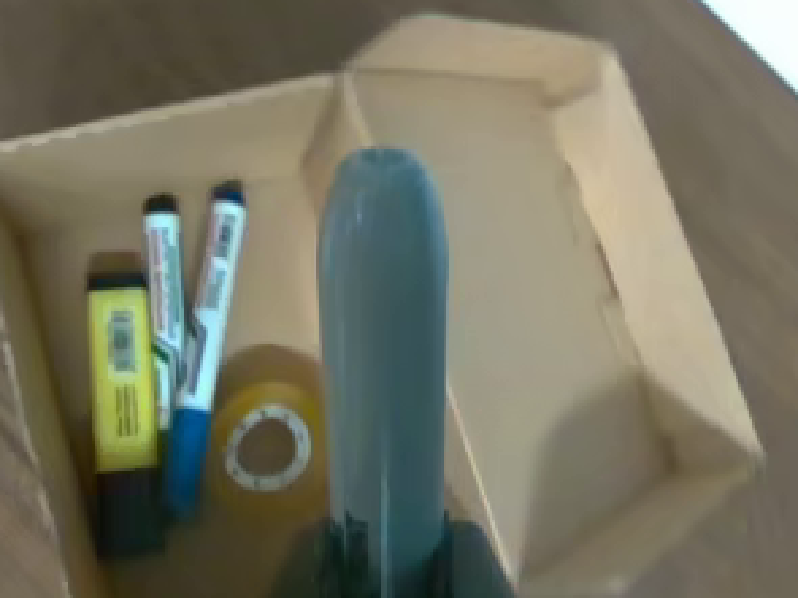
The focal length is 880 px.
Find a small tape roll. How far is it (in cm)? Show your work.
Location: (271, 412)
Opposite edges: (267, 382), (267, 512)
Size in the image = 512 - 382 = 130 px
Real size ≈ 5.5 cm
Distance = focal length × real size / size in the image = 880 × 5.5 / 130 = 37.2 cm
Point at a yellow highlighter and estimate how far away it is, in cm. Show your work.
Location: (120, 336)
Opposite edges: (119, 273), (129, 555)
Size in the image = √((129 - 119)² + (555 - 273)²) = 282 px
Real size ≈ 11.5 cm
Distance = focal length × real size / size in the image = 880 × 11.5 / 282 = 35.9 cm
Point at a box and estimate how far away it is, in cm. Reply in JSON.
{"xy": [601, 434], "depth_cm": 36.0}
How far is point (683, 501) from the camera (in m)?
0.342
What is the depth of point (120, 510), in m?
0.348
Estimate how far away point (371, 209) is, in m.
0.073
